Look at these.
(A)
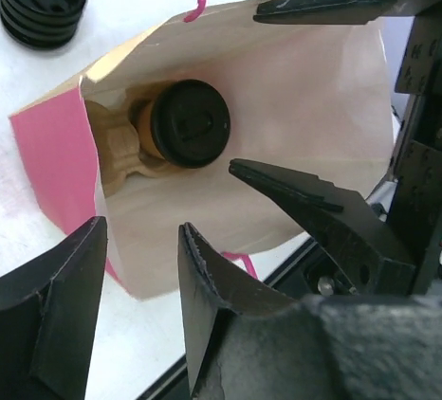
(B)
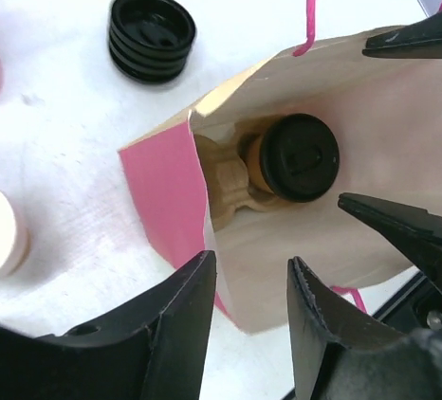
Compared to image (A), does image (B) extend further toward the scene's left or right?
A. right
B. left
B
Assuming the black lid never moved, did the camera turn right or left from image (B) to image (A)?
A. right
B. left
A
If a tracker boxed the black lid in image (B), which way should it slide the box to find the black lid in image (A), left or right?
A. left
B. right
A
